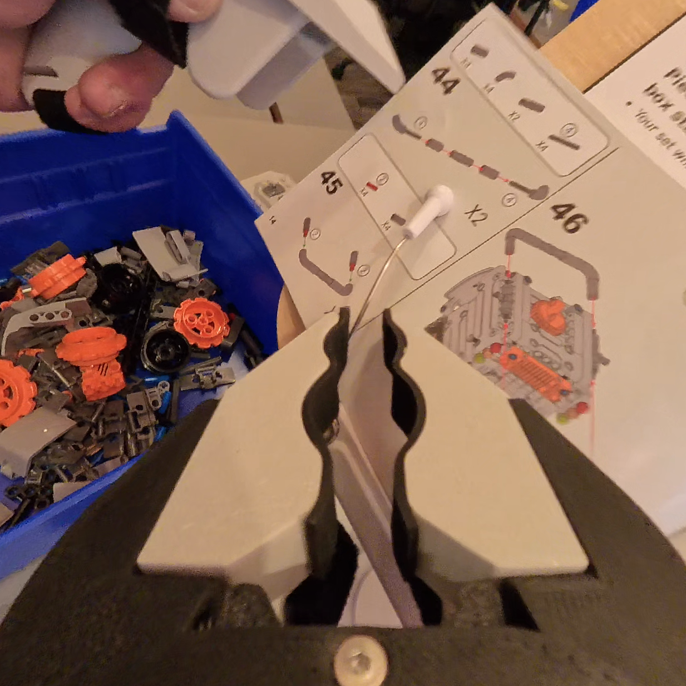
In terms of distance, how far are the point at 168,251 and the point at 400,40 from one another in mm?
2532

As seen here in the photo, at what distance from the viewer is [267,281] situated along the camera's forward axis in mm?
320

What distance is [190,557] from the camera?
65mm

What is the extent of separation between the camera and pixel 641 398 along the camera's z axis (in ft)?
0.385

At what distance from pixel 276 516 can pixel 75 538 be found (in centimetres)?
2.9

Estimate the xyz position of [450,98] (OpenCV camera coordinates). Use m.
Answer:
(0.041, -0.092, 0.171)

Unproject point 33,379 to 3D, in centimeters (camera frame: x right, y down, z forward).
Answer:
(-18.9, 2.4, 28.5)

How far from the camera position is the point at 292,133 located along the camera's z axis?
51.5cm

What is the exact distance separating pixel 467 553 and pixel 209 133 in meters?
0.502

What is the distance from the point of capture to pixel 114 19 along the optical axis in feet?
0.571

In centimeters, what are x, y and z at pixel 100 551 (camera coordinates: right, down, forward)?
(-3.5, 3.0, 6.6)

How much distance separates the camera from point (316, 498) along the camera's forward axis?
7.2 centimetres

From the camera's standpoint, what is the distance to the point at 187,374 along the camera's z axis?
334mm

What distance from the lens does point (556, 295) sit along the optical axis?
136 millimetres

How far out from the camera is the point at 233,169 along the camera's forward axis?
459 millimetres
